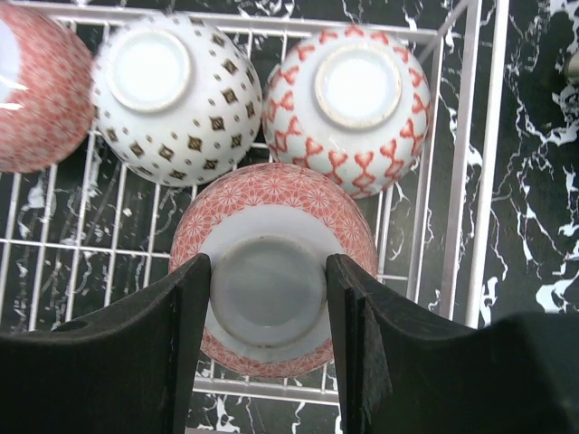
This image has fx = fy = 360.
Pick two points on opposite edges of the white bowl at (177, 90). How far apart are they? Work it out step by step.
True size ≈ 10.0 cm
Edge pixels: (116, 153), (233, 44)
Size in the image = √((233 - 116)² + (153 - 44)²) = 160 px
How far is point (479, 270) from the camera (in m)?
0.152
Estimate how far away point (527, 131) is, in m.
0.294
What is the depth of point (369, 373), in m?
0.087
